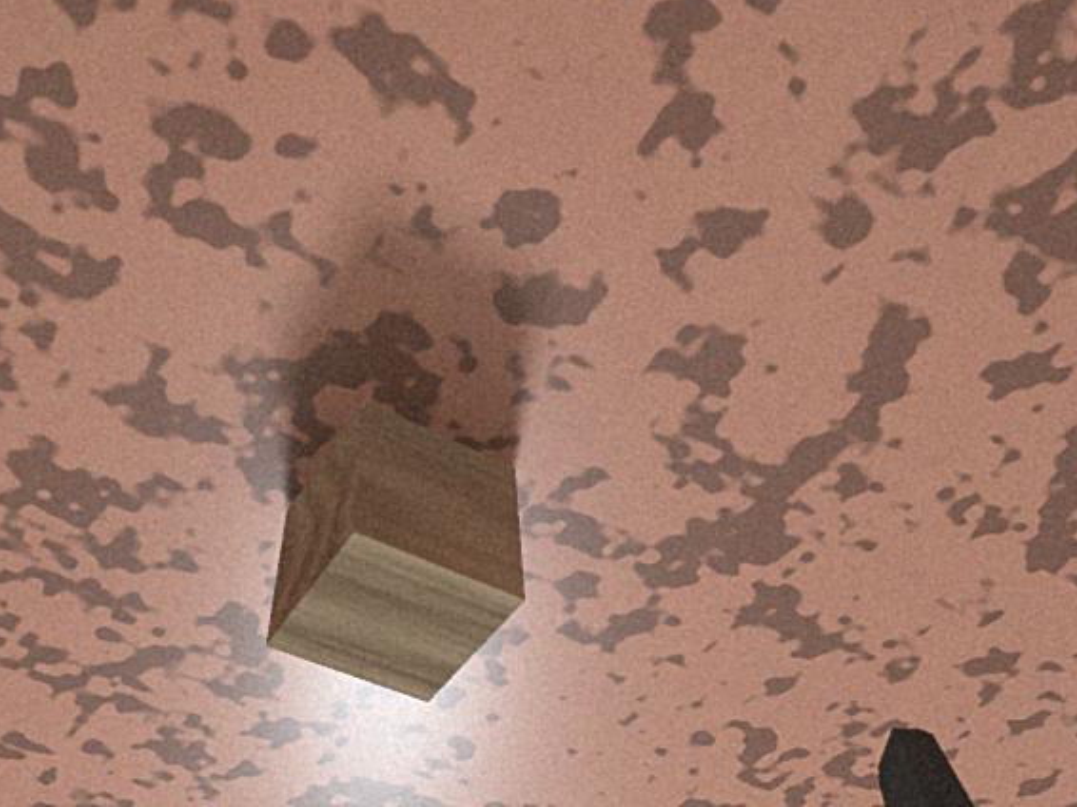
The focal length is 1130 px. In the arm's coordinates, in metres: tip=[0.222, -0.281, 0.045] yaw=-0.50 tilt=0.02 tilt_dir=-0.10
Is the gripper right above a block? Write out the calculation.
Block: pixel (398, 556)
Where the gripper would land: (434, 564)
Offset right in the image ≈ -0.005 m
Offset up in the image ≈ 0.001 m
Image right, in the arm's axes = (cos(yaw), sin(yaw)) = (cos(-0.50), sin(-0.50)) = (0.878, -0.479)
Image up, in the arm's axes = (-sin(yaw), cos(yaw)) = (0.479, 0.878)
Move = offset right * image right + offset up * image up = -0.005 * (0.878, -0.479) + 0.001 * (0.479, 0.878) = (-0.004, 0.003) m
Target = tip + move = (0.222, -0.281) + (-0.004, 0.003) = (0.218, -0.278) m
Distance to move = sqrt((-0.004)^2 + 0.003^2) = 0.005 m
Lined up (within 0.02 m)? 0.005 < 0.02, so yes
